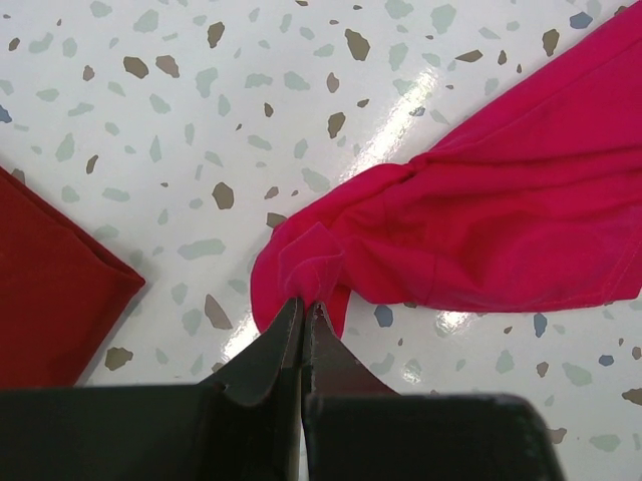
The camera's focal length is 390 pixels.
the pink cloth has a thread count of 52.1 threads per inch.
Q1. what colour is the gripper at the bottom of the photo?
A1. black

Q2. How far away from the viewer does the spot at 411,460 sit, in cm?
A2. 3.0

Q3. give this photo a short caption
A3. gripper at a pink cloth on a speckled surface

Q4. Estimate how far the spot at 50,291 lies from the spot at 277,154 in the physical scene. In cm, please.
A4. 16.6

Q5. Can you estimate how far the spot at 226,101 is from the spot at 109,46, in cm?
A5. 9.4

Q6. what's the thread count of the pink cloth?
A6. 52.1 threads per inch

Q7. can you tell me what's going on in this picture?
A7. a black gripper is at a bright pink cloth lying on a white speckled surface, with a folded red fabric item off to the left.

Q8. From the camera's point of view, is the spot at 277,154 more than 50 cm away? (Y/N)
A8. N

